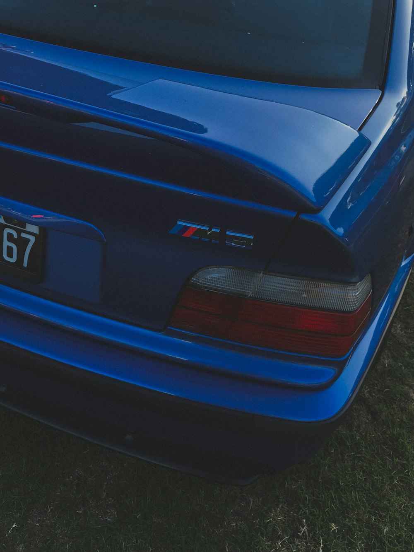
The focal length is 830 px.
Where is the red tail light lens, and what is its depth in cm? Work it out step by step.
Position in the image: (274, 315)
Endpoints: (178, 303), (367, 318)
Apparent span = √((367 - 178)² + (318 - 303)²) = 190 px
Actual span ≈ 35.2 cm
Distance = focal length × actual span / apparent span = 830 × 35.2 / 190 = 153.8 cm
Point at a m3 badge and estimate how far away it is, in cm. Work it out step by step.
Position in the image: (211, 235)
Endpoints: (172, 228), (252, 242)
Apparent span = √((252 - 172)² + (242 - 228)²) = 81 px
Actual span ≈ 14.4 cm
Distance = focal length × actual span / apparent span = 830 × 14.4 / 81 = 147.6 cm
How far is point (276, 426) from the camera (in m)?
1.57
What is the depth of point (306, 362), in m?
1.58
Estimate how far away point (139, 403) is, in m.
1.60
